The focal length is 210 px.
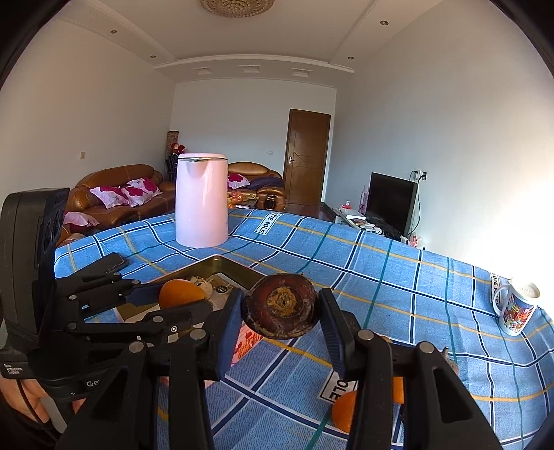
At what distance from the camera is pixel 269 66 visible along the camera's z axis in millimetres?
2960

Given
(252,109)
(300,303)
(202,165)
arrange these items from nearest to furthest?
(300,303), (202,165), (252,109)

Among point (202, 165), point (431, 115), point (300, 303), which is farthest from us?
point (431, 115)

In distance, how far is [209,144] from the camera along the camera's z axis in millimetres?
3945

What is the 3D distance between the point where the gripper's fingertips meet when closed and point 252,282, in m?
0.20

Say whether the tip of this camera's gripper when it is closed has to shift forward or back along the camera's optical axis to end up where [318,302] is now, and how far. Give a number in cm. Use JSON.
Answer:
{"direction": "back", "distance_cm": 2.1}

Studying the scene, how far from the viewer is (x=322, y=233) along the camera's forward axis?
502mm

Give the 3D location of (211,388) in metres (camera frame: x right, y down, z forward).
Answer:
(-0.069, 0.151, 0.168)

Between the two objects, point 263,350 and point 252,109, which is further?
point 252,109

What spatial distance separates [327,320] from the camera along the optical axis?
0.308 feet

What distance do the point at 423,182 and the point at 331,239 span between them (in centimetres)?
148.7

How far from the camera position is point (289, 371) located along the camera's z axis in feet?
0.65

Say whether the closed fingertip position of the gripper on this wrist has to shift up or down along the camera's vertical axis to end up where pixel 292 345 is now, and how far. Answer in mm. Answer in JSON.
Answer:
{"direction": "down", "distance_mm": 94}

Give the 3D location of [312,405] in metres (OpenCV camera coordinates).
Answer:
(0.032, 0.163, 0.159)

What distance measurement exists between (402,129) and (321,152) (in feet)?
8.81

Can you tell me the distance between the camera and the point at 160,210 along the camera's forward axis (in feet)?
7.63

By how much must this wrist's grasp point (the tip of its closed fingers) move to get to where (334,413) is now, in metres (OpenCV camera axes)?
(0.047, 0.118, 0.007)

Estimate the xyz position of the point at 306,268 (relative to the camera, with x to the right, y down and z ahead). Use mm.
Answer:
(55, 60, 426)

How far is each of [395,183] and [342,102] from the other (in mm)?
2865

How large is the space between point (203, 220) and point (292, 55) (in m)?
3.77

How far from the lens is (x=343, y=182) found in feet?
11.19

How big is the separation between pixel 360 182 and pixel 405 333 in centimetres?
280.9

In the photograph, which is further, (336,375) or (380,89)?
(380,89)

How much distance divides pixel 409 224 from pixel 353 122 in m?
2.35

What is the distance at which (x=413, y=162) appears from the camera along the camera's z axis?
1533 mm

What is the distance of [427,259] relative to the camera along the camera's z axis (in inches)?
15.33
